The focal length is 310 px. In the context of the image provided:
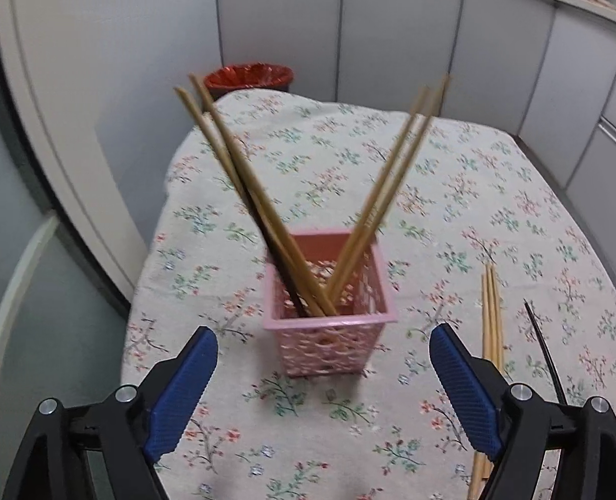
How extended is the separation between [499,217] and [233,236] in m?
0.345

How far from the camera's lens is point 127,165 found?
1.521 feet

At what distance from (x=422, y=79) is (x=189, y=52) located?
766 millimetres

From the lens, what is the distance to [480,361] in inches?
3.12

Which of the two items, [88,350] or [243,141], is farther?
[243,141]

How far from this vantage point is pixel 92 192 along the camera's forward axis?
0.729ft

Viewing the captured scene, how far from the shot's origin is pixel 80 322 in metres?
0.220

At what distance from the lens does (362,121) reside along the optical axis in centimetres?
50.1

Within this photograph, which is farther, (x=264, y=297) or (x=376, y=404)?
(x=376, y=404)

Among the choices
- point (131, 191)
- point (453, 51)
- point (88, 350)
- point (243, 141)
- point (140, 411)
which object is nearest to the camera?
point (140, 411)

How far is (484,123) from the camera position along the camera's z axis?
101.9 centimetres

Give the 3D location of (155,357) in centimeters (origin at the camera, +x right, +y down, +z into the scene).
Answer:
(-13.8, 9.6, 24.1)

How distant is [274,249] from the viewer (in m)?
0.189

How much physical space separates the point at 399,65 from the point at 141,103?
0.824 m

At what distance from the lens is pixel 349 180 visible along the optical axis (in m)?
0.399

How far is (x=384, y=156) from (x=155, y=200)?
17.92 inches

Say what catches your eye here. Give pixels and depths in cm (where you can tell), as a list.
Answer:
- floral tablecloth (330,449): 19.8 cm
- red-lined bin (250,77): 83.4 cm
- pink lattice basket (330,309)

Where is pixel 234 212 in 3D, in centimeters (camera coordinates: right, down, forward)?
(-8.8, -4.5, 35.9)
